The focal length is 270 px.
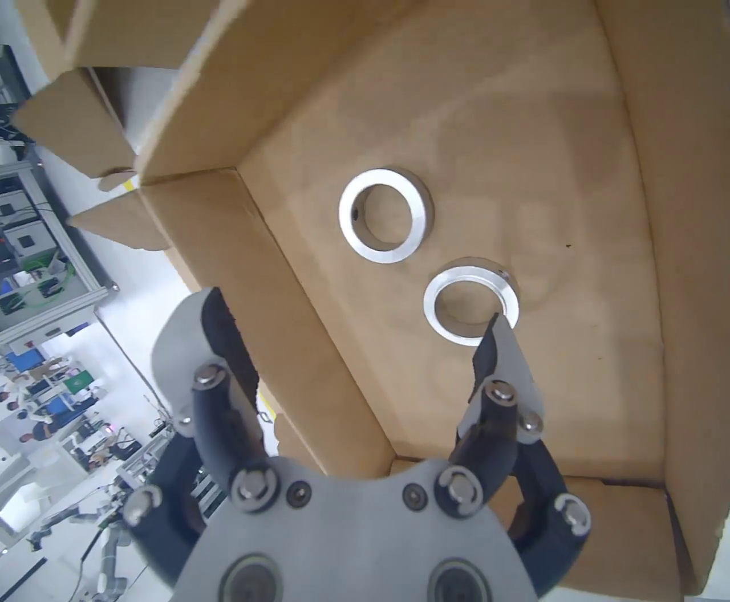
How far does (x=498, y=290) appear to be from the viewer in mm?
140

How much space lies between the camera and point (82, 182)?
1801 mm

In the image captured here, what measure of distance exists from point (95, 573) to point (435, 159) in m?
4.34

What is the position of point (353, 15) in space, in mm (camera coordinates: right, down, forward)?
(-1, -119, 104)

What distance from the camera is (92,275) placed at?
2.24m

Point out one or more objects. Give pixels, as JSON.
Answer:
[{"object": "ring", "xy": [429, 303]}]

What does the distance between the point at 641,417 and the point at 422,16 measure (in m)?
0.23

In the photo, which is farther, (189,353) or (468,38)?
(468,38)

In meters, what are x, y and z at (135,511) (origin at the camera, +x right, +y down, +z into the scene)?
(-0.054, 0.051, 0.062)

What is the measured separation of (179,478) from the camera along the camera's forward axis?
0.238ft

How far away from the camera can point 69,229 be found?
7.365ft

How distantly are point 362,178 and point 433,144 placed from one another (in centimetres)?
3.8

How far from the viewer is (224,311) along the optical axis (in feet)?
0.34

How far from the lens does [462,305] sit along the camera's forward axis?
0.539ft

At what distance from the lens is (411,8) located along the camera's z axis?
0.10 meters

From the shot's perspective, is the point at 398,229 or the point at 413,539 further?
the point at 398,229

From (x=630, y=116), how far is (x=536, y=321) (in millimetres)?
98

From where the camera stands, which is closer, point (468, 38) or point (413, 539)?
point (413, 539)
